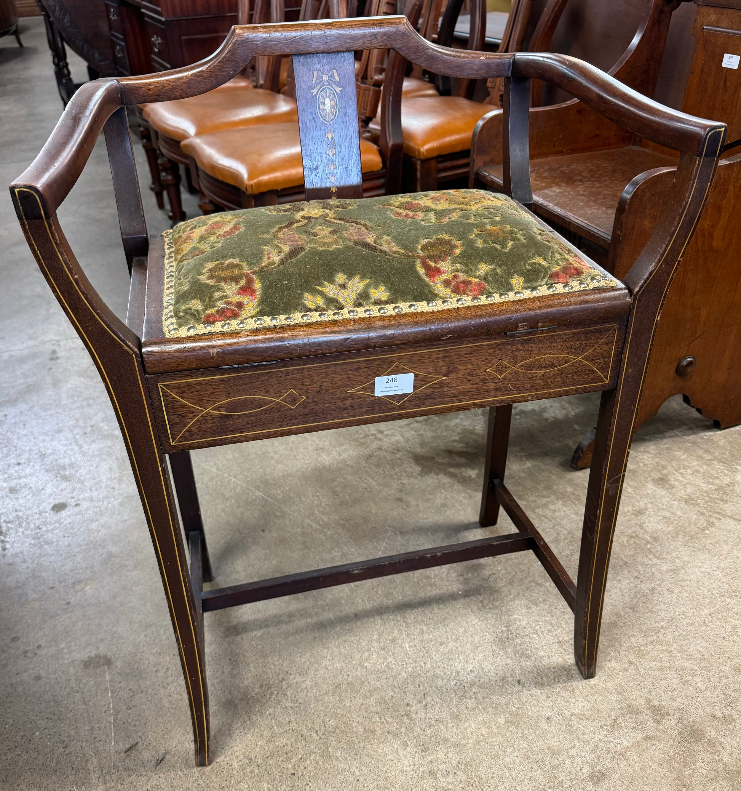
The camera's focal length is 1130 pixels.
(1) Can you see whether the spot at (188, 502) or the spot at (101, 496) is farther from the camera? Reply in plain English.
Solution: The spot at (101, 496).
(2) How far off is the curved arm support at (618, 102) from the tan leather chair seat at (261, 156)? Reply in plain English.
Solution: The distance is about 1.03 m.
(3) depth check: the tan leather chair seat at (261, 156) vs the curved arm support at (618, 102), which is farther
Reply in plain English.
Solution: the tan leather chair seat
(4) closer one? the green velvet seat cover at (362, 259) / the spot at (212, 492)
Reply in plain English.
Solution: Closer: the green velvet seat cover at (362, 259)
(5) Pick the nearer of the tapered stool leg at (170, 557) and the spot at (677, 561). Reply in plain English.
Solution: Closer: the tapered stool leg at (170, 557)
